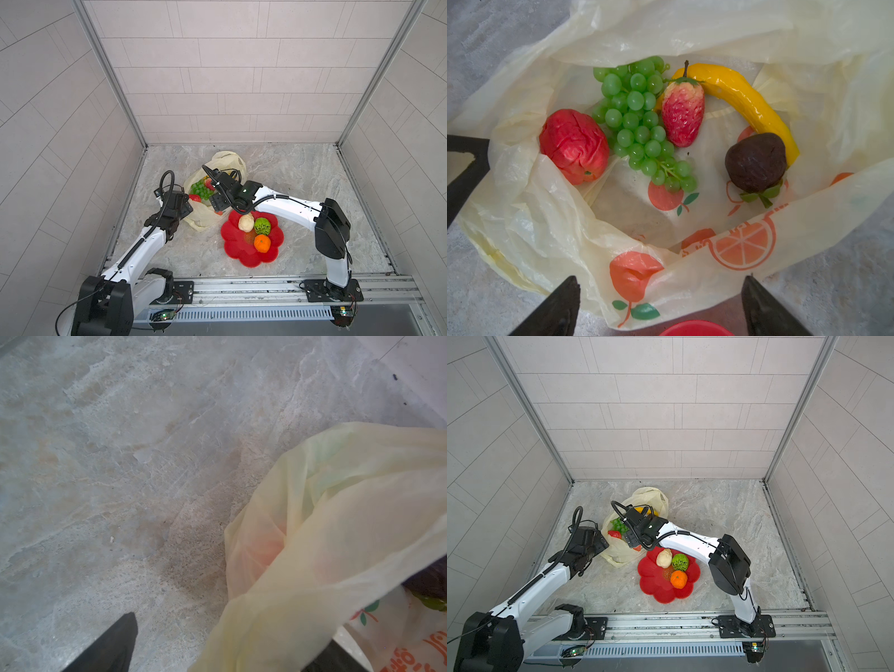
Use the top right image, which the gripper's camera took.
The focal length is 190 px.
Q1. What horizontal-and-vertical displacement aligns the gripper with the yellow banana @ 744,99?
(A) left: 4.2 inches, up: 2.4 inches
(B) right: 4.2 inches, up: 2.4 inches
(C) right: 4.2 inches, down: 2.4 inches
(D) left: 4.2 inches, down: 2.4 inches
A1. B

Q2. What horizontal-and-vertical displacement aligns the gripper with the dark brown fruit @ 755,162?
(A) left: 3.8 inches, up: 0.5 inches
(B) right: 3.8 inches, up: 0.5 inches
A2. B

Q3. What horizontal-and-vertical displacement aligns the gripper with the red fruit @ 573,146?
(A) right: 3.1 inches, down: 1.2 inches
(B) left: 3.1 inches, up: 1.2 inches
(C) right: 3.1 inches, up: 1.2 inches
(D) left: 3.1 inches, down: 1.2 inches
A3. B

